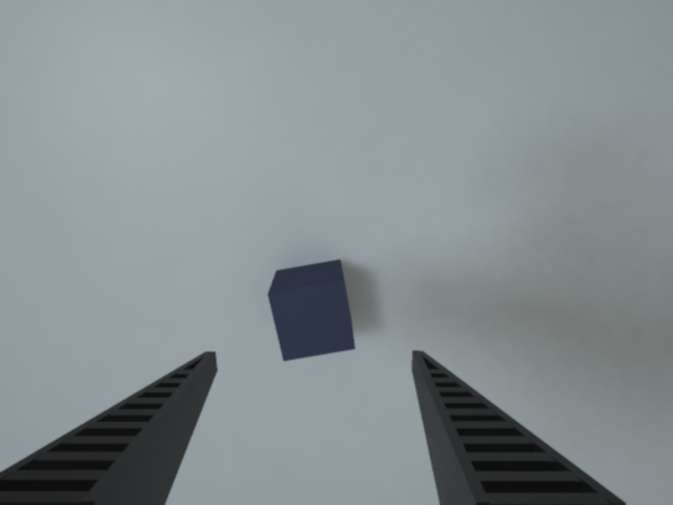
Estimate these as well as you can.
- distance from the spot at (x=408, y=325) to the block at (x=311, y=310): 83 mm.
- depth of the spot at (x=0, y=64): 250 mm.
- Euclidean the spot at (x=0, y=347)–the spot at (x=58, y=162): 138 mm.
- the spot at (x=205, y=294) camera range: 291 mm.
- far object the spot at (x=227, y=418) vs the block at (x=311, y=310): The spot at (x=227, y=418).
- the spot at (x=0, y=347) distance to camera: 299 mm.
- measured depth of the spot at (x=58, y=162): 266 mm.
